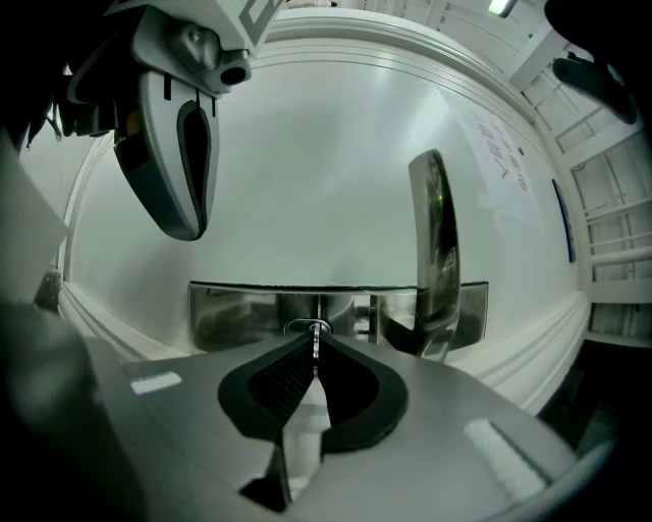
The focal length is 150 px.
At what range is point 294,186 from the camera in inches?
5.83

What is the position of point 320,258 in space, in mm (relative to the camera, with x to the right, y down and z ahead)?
(-5, 0, 143)

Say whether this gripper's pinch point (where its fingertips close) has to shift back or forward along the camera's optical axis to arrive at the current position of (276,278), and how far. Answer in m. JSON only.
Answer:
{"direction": "forward", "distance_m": 0.034}

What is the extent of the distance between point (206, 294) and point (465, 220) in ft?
0.991

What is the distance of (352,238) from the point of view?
145 mm

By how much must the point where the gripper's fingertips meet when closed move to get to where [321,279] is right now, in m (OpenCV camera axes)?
(0.003, -0.033, 0.035)

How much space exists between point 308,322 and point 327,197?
12.2cm

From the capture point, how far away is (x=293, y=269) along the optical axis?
142 mm

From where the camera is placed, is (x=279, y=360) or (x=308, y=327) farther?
(x=308, y=327)

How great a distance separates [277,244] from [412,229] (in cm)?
13.7

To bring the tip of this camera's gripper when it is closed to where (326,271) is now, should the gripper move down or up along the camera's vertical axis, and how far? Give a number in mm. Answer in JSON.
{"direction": "up", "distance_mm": 41}

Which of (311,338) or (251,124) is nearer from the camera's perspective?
(311,338)

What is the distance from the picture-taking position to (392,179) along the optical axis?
0.494 feet

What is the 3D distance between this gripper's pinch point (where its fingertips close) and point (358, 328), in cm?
4.1

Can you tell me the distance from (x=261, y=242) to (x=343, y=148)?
138 mm

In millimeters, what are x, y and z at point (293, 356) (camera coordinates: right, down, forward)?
(-18, 56, 78)

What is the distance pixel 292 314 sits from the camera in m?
0.135

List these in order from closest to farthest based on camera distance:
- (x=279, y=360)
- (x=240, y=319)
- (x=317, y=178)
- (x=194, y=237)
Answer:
(x=279, y=360) → (x=194, y=237) → (x=240, y=319) → (x=317, y=178)

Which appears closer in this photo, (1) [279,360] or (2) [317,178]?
(1) [279,360]

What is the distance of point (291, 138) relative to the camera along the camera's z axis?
15.3 cm

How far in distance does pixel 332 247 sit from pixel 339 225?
22 millimetres

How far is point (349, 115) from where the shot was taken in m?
0.157

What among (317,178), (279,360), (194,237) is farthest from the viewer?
(317,178)

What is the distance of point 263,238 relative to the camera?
0.143 metres

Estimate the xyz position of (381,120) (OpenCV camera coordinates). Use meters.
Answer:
(0.075, -0.183, 0.157)

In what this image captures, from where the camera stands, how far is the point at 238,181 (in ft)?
0.483

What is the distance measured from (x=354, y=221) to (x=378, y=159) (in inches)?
3.28
